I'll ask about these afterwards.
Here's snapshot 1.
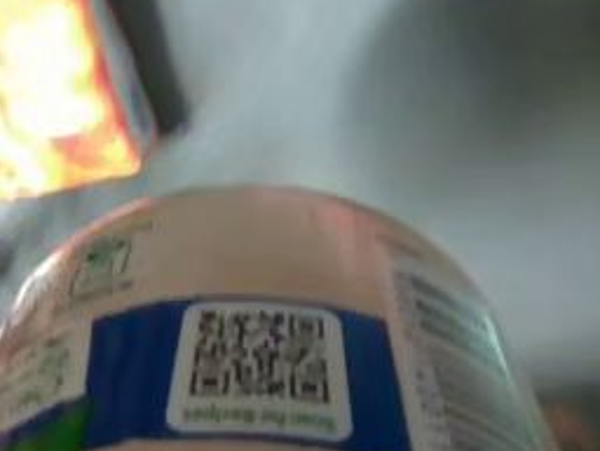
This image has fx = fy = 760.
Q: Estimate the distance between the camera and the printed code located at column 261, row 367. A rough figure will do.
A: The printed code located at column 261, row 367 sits about 7 centimetres away.
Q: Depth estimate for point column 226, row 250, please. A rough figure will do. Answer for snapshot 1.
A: Roughly 8 centimetres.
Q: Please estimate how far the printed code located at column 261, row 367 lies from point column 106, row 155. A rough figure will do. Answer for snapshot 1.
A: Around 12 centimetres.
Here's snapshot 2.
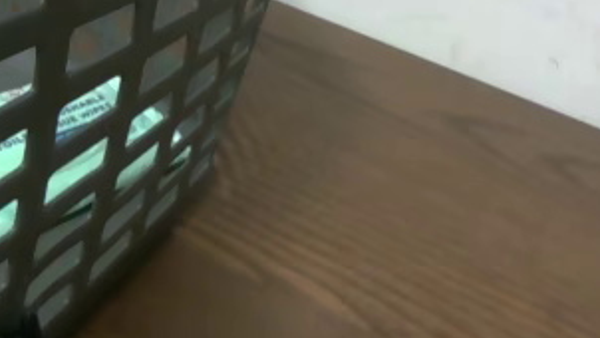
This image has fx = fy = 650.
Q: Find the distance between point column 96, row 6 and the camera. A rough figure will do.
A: Point column 96, row 6 sits about 15 centimetres away.
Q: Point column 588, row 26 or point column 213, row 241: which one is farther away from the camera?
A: Point column 588, row 26 lies farther out.
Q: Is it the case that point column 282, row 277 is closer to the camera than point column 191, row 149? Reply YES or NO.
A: NO.
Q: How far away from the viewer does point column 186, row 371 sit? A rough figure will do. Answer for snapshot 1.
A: I'd estimate 7 centimetres.
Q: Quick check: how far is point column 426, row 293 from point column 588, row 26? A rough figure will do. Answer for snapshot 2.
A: approx 32 centimetres
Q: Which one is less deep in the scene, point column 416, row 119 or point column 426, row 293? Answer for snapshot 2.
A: The nearer one is point column 426, row 293.
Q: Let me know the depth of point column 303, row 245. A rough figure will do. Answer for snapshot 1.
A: 8 centimetres from the camera.
